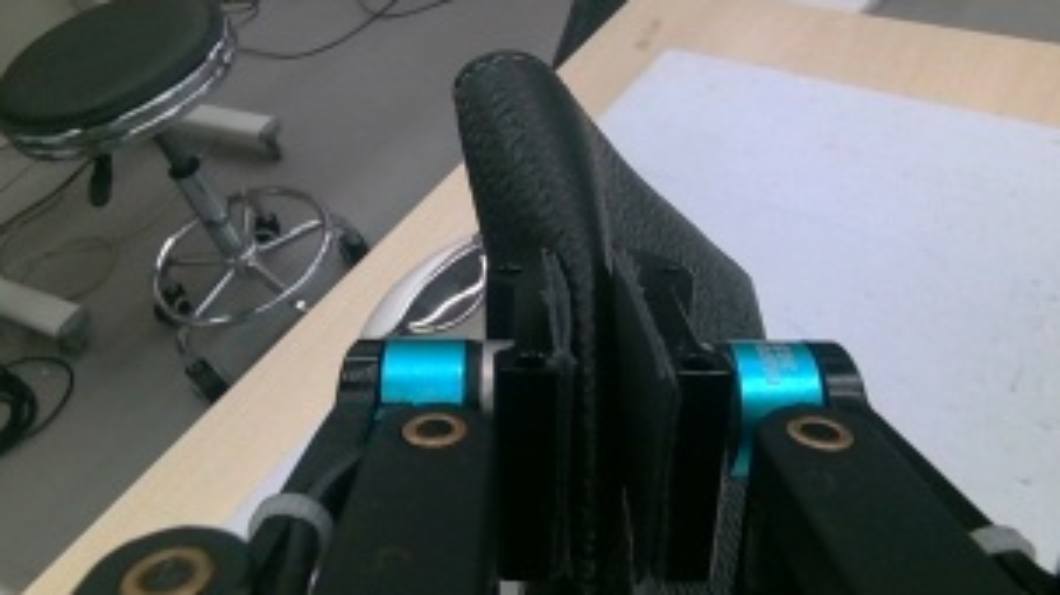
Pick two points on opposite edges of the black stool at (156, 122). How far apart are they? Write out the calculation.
Real span ≈ 52.9 cm
Endpoints: (68, 21), (300, 288)
Span in the image = √((300 - 68)² + (288 - 21)²) = 354 px
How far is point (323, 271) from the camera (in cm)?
137.5
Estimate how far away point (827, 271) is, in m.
0.381
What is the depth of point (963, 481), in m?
0.299
